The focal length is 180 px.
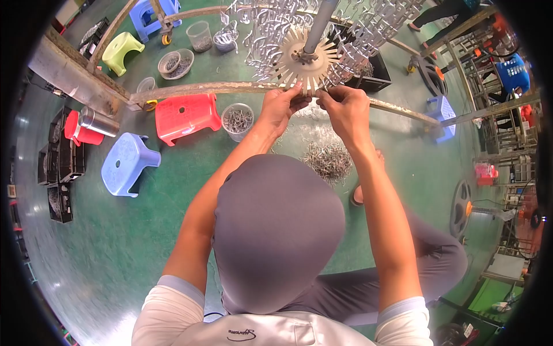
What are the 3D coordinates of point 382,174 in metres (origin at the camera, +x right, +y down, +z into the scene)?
(0.175, 0.006, 0.262)

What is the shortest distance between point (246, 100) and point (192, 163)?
332 mm

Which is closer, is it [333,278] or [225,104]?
[333,278]

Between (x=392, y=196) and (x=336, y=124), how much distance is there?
15.9 cm

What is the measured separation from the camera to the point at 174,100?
1.752 feet

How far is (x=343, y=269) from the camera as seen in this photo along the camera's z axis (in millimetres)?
689

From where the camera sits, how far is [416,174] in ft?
2.58

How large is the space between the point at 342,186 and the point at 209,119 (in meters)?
0.57

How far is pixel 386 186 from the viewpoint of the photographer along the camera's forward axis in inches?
10.13

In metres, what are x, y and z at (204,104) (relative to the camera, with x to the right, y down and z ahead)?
(-0.260, -0.233, 0.548)

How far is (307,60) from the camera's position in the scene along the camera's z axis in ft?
1.14

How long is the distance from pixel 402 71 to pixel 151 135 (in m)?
1.48

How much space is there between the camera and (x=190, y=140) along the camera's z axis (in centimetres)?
63.6

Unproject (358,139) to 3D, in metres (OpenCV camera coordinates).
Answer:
(0.132, -0.052, 0.273)

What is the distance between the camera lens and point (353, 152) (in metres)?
0.28

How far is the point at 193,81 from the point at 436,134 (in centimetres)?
143.3

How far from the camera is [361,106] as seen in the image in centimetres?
26.7

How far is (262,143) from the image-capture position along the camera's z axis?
343 millimetres

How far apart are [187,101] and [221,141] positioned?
0.21m
